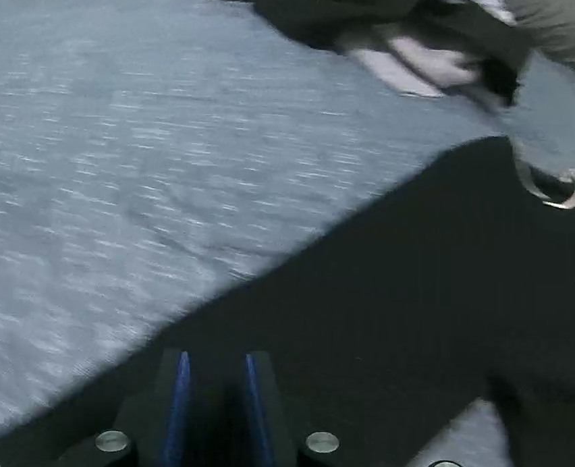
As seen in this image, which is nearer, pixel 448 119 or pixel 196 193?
pixel 196 193

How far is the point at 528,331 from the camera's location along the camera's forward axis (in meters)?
0.248

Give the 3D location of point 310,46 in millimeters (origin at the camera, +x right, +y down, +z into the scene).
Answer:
(28, -189, 392)

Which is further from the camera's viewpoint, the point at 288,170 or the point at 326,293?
the point at 288,170

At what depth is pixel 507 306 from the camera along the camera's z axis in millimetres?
252

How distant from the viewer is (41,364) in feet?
0.503

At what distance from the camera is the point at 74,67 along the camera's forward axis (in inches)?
10.90

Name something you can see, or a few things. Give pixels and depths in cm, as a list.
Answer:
- black long-sleeved sweater (517,331): 24.2 cm

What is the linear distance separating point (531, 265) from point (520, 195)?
0.079 meters

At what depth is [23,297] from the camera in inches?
6.60

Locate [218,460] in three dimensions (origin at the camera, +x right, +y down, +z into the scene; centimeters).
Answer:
(-2.5, 9.3, 15.0)

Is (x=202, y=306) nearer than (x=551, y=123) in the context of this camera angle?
Yes

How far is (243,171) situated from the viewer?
0.262 meters

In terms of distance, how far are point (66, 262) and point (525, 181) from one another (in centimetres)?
40.1

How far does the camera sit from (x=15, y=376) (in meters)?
0.146

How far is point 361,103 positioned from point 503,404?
26.5 centimetres

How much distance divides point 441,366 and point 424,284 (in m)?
0.051

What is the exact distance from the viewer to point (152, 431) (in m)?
0.077
